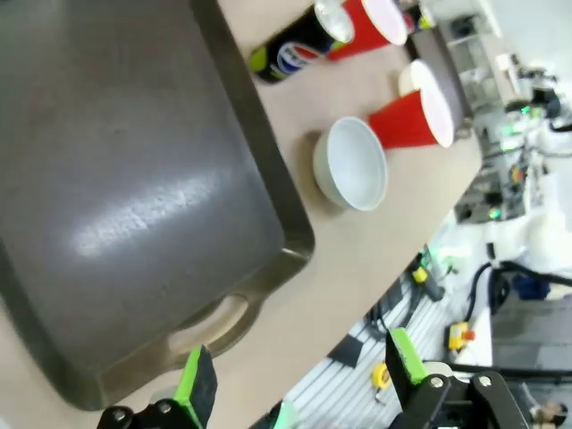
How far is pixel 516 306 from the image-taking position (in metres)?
3.435

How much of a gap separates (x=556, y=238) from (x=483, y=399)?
0.896 metres

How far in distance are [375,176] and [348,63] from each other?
0.196m

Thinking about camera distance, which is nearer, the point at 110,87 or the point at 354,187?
the point at 110,87

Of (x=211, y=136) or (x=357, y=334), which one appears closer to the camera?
(x=211, y=136)

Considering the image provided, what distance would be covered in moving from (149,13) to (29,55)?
12.9 cm

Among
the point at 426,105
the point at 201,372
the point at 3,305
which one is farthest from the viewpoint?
the point at 426,105

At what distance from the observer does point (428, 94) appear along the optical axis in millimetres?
388

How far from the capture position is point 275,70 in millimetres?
323

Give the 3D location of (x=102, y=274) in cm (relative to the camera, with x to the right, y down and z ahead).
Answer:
(-14.3, 4.3, 23.4)

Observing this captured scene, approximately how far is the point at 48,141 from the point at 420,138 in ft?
1.416

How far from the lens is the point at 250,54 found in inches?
13.49

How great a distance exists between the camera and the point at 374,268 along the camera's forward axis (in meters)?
0.461

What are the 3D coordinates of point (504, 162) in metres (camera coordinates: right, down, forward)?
(1.870, -0.492, 2.208)

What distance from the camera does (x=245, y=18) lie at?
35.3cm

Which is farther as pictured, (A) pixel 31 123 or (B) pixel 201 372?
(A) pixel 31 123

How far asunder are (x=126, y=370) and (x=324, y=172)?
0.286m

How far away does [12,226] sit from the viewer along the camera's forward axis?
0.609ft

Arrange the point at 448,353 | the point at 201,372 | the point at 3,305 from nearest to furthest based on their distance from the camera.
1. the point at 201,372
2. the point at 3,305
3. the point at 448,353

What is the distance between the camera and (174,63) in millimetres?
280

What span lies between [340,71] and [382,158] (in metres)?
0.152

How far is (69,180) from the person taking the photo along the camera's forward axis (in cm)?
21.9

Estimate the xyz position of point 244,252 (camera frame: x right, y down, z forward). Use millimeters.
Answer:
(-35, 31, 325)
